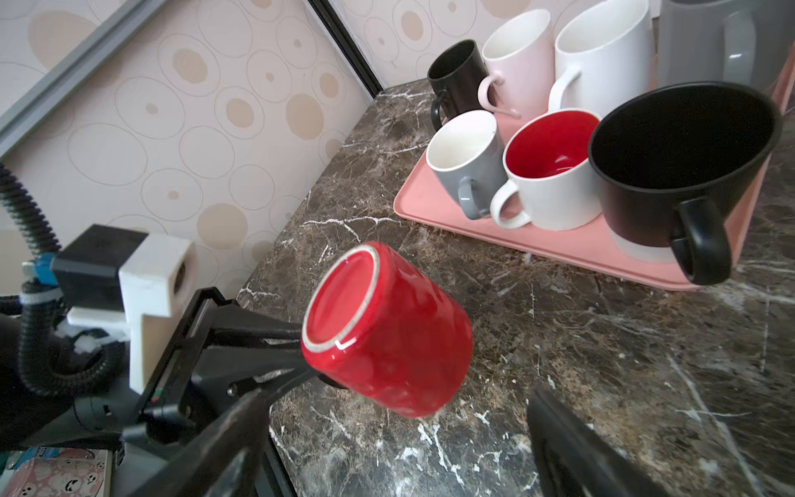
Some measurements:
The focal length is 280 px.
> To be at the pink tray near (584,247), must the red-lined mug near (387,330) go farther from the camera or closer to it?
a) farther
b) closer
a)
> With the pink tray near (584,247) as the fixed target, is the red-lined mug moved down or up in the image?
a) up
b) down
a)
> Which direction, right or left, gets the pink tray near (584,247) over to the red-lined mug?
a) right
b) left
b)
